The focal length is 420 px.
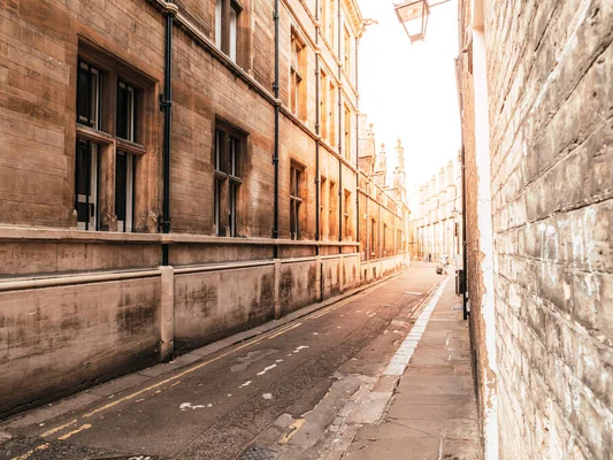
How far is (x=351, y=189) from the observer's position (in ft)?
77.5

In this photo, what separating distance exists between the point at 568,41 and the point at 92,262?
258 inches

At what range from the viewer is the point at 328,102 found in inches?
785

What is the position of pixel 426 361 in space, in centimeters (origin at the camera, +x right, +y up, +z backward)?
(225, -248, -785)

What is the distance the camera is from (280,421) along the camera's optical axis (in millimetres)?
5103

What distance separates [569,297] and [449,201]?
2282 inches

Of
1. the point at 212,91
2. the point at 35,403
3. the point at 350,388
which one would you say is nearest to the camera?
the point at 35,403

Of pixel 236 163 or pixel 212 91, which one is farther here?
pixel 236 163

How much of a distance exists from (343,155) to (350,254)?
5.32 meters

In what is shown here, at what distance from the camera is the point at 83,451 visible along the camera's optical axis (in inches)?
167

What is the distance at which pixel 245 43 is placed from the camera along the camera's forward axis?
1162cm

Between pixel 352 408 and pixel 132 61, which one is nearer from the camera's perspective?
pixel 352 408

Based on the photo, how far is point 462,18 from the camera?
685 cm

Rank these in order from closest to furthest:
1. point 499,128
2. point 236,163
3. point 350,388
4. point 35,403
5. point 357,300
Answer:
1. point 499,128
2. point 35,403
3. point 350,388
4. point 236,163
5. point 357,300

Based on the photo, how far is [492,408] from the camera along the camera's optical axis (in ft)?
11.5

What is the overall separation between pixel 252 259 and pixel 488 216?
8.23 m

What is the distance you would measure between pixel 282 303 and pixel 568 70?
12.1 meters

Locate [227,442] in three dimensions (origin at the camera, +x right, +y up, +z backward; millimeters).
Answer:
(-866, -2311, -4519)

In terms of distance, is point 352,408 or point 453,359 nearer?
point 352,408

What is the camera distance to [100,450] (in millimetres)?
4264

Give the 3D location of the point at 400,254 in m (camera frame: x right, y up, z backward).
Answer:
(10.42, -2.73, -46.08)

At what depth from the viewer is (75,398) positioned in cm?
565

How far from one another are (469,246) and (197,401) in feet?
17.8
